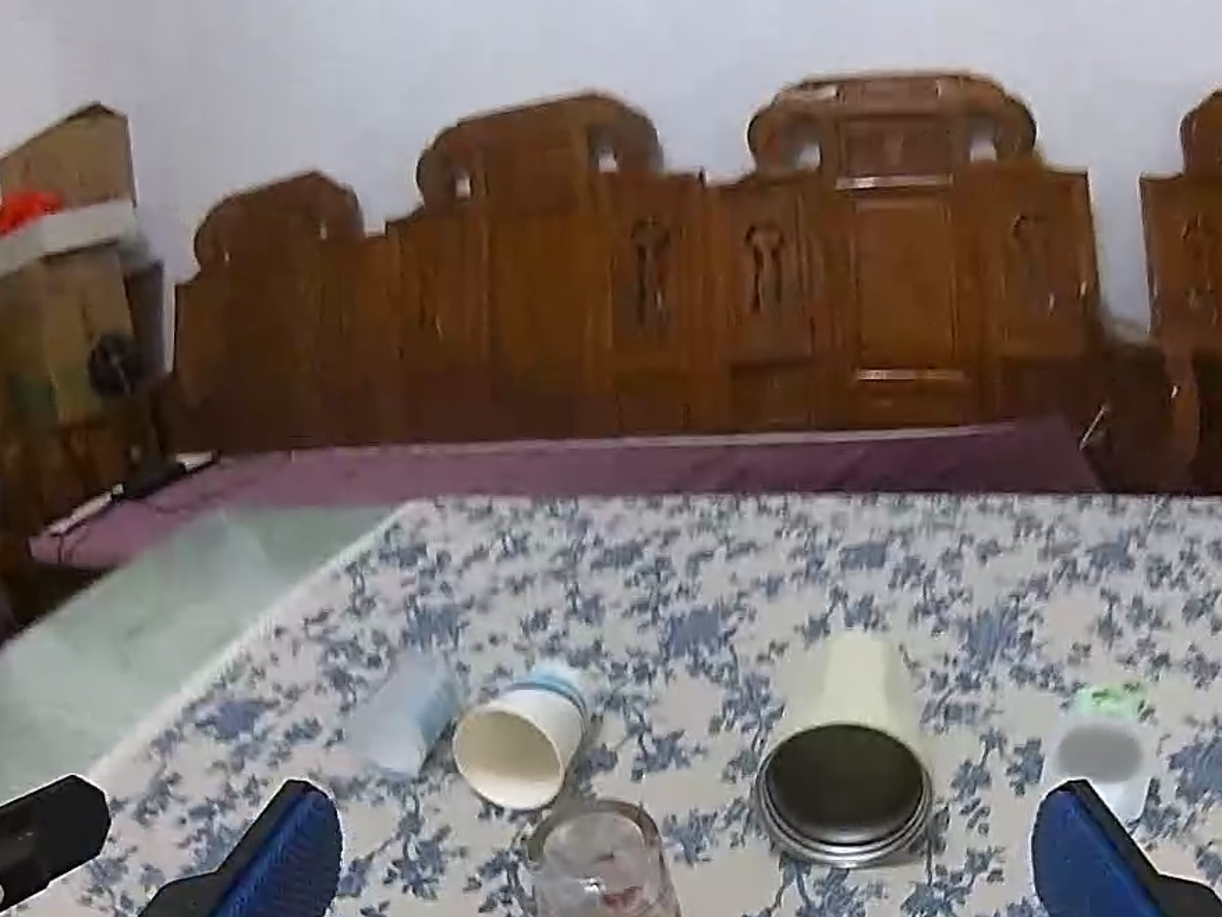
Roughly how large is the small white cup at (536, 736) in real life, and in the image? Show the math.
True size ≈ 9.3 cm
Edge pixels: (470, 785), (590, 698)
Size in the image = √((590 - 470)² + (785 - 698)²) = 148 px
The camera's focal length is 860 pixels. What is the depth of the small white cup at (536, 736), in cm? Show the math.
Depth = focal length × true size / size in the image = 860 × 9.3 / 148 = 54.0 cm
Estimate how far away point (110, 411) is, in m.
1.729
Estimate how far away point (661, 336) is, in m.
1.583
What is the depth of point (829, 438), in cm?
148.7
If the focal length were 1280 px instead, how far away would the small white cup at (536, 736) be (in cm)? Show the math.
Depth = focal length × true size / size in the image = 1280 × 9.3 / 148 = 80.4 cm
